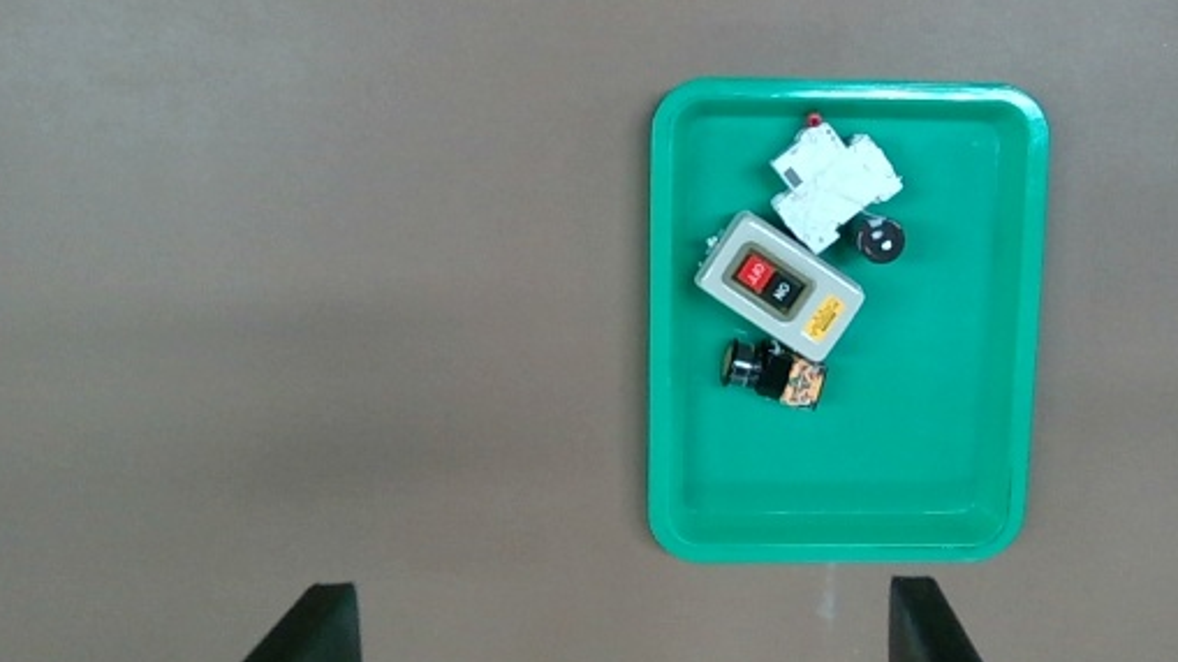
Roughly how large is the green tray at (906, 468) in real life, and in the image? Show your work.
Physical span ≈ 32.7 cm
Opposite edges: (839, 561), (851, 82)
Apparent span = √((851 - 839)² + (561 - 82)²) = 479 px
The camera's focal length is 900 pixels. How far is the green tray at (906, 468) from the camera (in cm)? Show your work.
Depth = focal length · physical span / apparent span = 900 · 32.7 / 479 = 61.4 cm
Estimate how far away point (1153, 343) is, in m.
0.64
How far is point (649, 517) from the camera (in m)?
0.61
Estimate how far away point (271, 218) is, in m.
0.61
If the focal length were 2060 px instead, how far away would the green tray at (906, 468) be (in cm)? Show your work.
Depth = focal length · physical span / apparent span = 2060 · 32.7 / 479 = 140.6 cm
